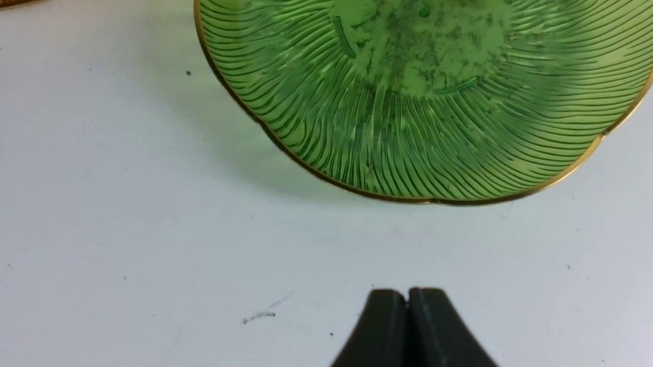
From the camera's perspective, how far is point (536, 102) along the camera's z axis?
365 mm

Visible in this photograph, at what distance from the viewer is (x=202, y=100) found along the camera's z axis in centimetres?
37.6

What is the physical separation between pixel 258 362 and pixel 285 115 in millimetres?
128

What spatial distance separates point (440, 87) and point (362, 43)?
52 mm

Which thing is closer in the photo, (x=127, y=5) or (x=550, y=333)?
(x=550, y=333)

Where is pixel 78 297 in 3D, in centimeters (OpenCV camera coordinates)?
(-12.5, 5.8, 35.1)

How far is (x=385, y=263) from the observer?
0.352 metres

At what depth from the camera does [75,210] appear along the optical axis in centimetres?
36.2

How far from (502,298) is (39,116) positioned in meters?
0.269

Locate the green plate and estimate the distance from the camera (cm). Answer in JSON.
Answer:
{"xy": [414, 134], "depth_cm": 36.2}

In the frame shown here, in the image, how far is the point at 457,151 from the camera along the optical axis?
0.355 metres

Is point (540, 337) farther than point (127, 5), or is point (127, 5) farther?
point (127, 5)

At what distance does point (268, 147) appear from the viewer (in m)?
0.369

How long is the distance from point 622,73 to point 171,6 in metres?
0.256

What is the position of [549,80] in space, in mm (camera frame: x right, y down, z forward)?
(128, -59, 369)

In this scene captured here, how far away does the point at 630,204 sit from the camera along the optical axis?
358mm

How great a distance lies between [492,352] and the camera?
34.0cm
